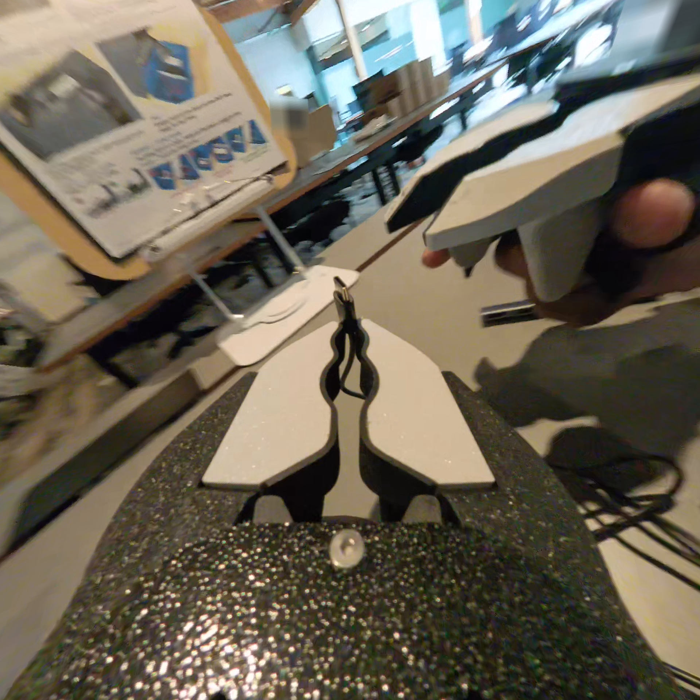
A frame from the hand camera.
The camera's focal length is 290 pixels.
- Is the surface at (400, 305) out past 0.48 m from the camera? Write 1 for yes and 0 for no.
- 0
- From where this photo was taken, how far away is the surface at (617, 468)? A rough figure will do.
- 16 cm
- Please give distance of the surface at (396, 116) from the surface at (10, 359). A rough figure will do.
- 572 cm
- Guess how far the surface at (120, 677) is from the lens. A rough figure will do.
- 4 cm
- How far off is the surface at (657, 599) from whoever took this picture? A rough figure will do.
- 12 cm
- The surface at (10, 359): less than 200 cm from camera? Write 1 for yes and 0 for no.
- 0
